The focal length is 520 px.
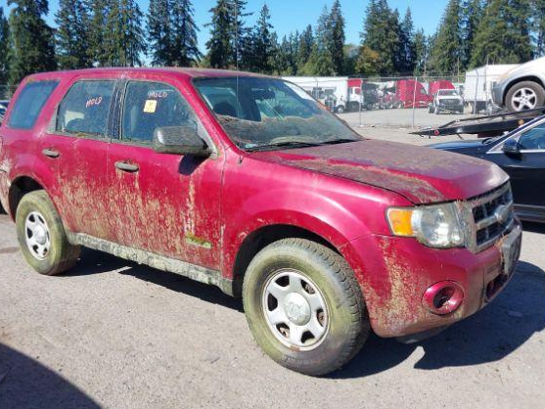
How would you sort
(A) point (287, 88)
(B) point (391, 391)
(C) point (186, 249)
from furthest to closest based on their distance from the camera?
(A) point (287, 88) → (C) point (186, 249) → (B) point (391, 391)

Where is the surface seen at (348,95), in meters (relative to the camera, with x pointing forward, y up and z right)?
(39.98, 8.42, 5.89)

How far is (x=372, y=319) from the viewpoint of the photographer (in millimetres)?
2938

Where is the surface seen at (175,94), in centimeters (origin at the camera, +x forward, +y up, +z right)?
(389, 83, -73)

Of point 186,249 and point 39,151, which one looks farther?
point 39,151

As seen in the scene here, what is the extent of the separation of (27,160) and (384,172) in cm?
343

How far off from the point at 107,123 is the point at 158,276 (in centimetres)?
159

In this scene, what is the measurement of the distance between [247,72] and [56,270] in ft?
8.48

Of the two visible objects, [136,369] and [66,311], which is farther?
[66,311]

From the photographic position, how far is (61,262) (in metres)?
4.86

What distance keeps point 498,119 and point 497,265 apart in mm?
6893

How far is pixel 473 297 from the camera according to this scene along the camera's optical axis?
292 centimetres

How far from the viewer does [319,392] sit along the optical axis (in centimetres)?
308

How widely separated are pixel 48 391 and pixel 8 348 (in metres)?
0.73

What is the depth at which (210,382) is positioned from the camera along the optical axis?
3.20 metres

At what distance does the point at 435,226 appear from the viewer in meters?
2.85

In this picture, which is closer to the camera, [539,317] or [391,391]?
[391,391]

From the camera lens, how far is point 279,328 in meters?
3.39

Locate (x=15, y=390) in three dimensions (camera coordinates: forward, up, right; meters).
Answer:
(3.10, -1.11, -1.54)

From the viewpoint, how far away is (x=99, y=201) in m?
4.27

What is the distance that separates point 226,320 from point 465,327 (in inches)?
71.9

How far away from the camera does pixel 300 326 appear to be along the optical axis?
128 inches

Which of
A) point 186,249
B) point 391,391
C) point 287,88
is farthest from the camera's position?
point 287,88
